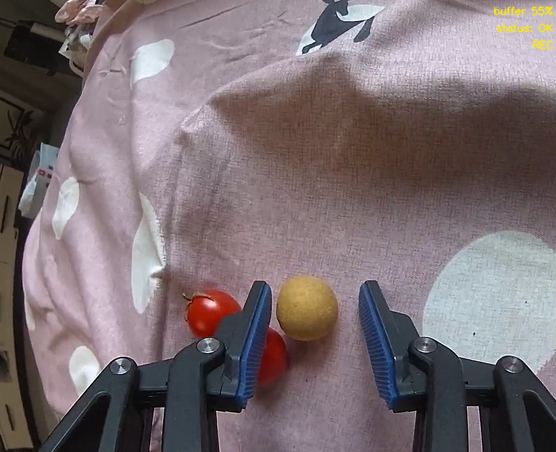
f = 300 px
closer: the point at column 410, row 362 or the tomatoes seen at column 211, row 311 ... The point at column 410, row 362.
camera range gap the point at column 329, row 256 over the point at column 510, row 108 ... 53 millimeters.
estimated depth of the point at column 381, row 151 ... 117 millimeters.
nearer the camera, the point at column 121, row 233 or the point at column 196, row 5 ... The point at column 121, row 233.
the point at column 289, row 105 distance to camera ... 128 millimeters.
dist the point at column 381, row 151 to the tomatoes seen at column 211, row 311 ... 103 millimeters.
